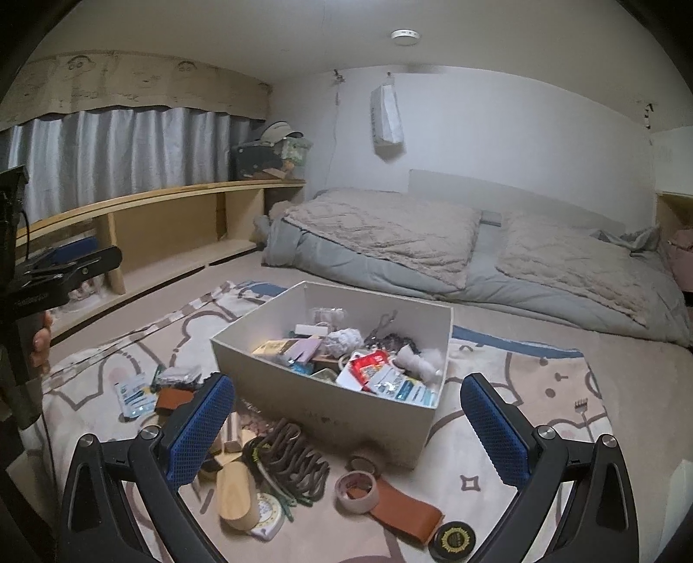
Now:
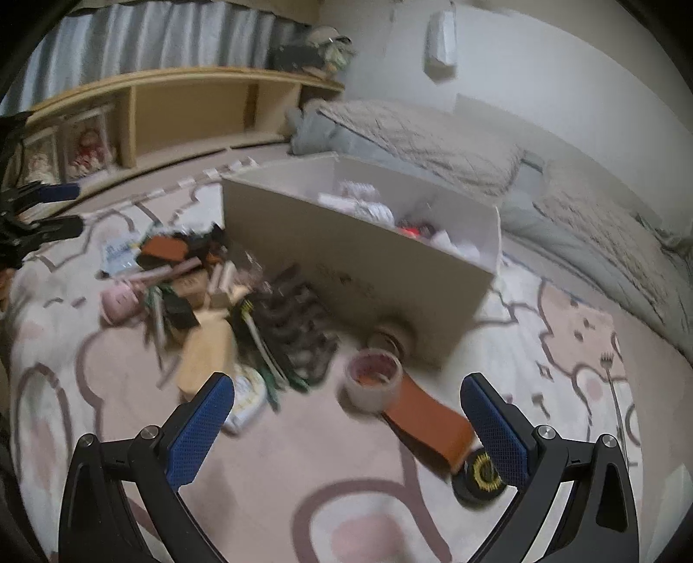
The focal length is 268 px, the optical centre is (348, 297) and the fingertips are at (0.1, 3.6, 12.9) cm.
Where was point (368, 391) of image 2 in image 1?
[354, 501]
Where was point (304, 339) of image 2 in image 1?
[303, 468]
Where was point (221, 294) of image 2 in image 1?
[233, 442]
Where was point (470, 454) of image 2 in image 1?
[439, 529]
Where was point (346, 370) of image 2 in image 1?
[337, 487]
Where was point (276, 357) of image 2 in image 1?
[285, 485]
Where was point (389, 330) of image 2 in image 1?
[364, 454]
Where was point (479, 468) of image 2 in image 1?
[446, 538]
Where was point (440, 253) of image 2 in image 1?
[392, 401]
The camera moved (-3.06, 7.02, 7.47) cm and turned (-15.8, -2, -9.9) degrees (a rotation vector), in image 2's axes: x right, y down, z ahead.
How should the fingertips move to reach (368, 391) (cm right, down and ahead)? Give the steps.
Match in image 1: (354, 501)
Lens distortion: too large to triangulate
Depth by eye ≈ 18.2 cm
Right of the camera ≈ 1.4 cm
Down from the camera ≈ 6.6 cm
From the fingertips = (right, down, depth) − fingertips = (1.4, 6.6, 18.2) − (0.1, 3.6, 12.9) = (1.3, 3.0, 5.3) cm
Between the fingers? no
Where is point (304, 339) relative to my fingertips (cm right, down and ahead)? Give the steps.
Match in image 1: (303, 468)
Lens distortion: too large to triangulate
Depth by eye ≈ 20.6 cm
Right of the camera = (x − centre x) × depth ÷ focal length = (304 − 348) × 20.6 ÷ 268 = -3.4 cm
Down from the camera = (y − centre y) × depth ÷ focal length = (339 − 297) × 20.6 ÷ 268 = 3.2 cm
From the fingertips = (right, down, depth) − fingertips = (-3.4, 3.2, 20.6) − (0.1, 3.6, 12.9) = (-3.5, -0.4, 7.7) cm
Between the fingers? no
